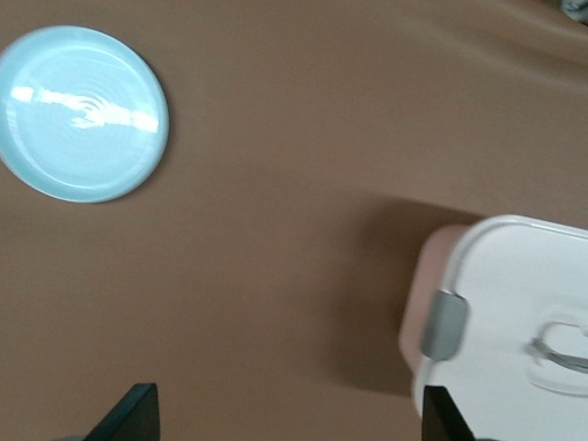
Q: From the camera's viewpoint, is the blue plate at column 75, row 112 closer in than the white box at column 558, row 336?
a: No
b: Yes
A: a
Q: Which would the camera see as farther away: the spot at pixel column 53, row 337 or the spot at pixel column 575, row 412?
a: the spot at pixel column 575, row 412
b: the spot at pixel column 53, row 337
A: b
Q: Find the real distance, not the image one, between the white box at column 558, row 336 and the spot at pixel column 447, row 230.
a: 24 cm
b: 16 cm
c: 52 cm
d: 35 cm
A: b
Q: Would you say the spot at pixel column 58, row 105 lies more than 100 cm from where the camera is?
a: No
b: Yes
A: a
